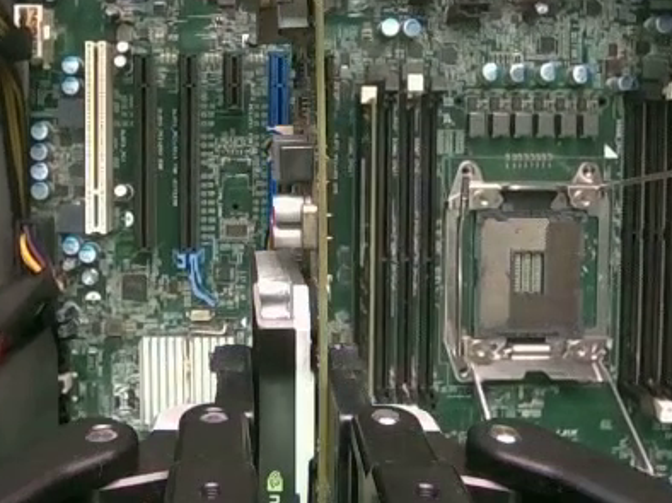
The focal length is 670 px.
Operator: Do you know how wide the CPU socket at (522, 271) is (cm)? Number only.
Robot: 7.6
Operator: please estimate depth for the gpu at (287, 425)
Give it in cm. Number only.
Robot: 13.0
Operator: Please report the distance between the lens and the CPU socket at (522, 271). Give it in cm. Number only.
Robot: 31.2
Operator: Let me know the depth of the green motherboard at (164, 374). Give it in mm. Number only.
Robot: 309
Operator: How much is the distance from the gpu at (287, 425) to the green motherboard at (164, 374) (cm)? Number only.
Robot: 19.1
